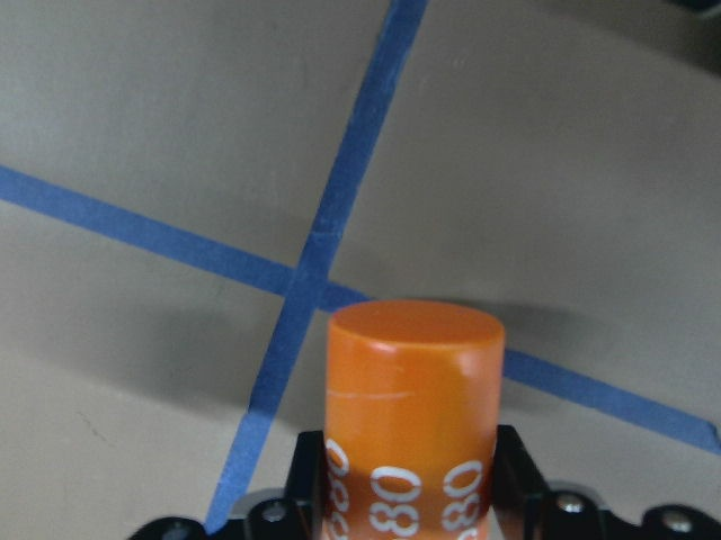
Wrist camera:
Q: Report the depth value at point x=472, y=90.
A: 15.8 cm
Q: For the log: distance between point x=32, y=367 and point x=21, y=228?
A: 4.6 cm
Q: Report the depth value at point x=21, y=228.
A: 16.4 cm
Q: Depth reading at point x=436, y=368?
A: 12.3 cm
